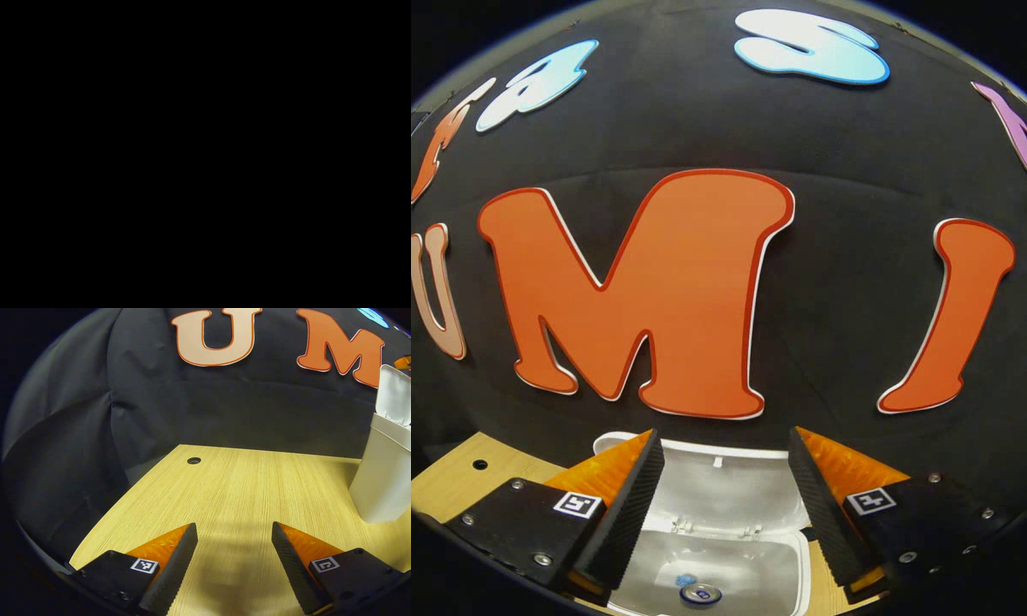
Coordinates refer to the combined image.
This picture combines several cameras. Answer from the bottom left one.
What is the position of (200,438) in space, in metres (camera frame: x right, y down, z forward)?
(-0.020, -0.099, 0.588)

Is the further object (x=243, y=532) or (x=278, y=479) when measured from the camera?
(x=278, y=479)

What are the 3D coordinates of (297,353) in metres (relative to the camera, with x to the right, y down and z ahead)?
(0.246, -0.365, 0.286)

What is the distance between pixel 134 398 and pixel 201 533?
1.757 ft

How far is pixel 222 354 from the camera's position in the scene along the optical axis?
1.193 ft

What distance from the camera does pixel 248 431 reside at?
51.9 centimetres

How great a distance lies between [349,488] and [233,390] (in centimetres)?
51.6

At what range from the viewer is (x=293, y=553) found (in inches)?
3.00

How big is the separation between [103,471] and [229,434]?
1.628 feet

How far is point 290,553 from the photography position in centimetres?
7.8

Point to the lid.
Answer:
(396,395)

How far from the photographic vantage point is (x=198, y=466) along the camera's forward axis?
50.2cm

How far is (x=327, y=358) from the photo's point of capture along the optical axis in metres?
0.256

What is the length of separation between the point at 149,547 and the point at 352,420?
63.0cm

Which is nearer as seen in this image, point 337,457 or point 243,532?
point 243,532

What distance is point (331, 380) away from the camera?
0.304 metres

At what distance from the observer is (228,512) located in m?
0.327
